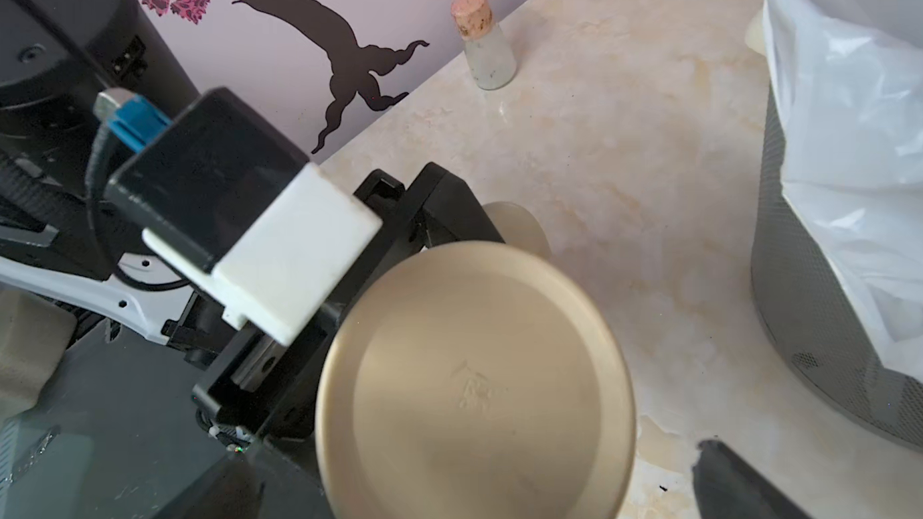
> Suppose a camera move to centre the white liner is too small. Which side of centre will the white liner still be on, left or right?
Right.
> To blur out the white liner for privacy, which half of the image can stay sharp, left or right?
Left.
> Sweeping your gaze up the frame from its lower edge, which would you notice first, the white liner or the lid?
The lid.
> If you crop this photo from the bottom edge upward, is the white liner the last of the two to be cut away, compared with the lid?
Yes.
